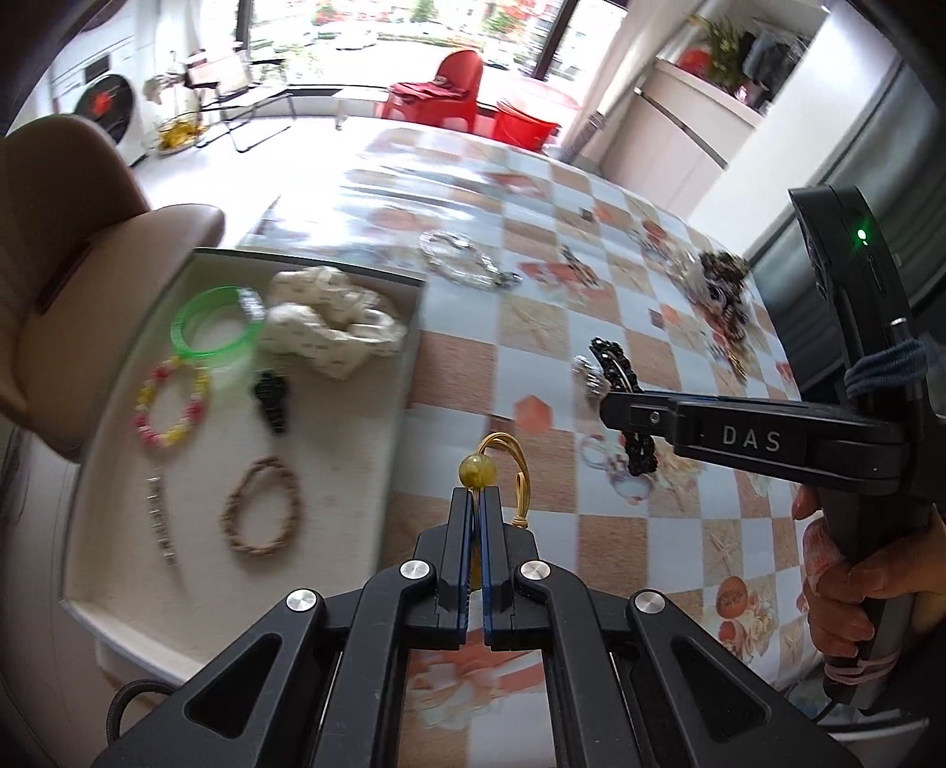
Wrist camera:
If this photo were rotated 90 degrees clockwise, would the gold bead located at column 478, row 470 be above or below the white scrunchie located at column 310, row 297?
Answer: Below.
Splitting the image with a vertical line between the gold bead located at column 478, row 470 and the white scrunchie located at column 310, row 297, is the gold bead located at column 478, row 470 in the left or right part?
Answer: Right.
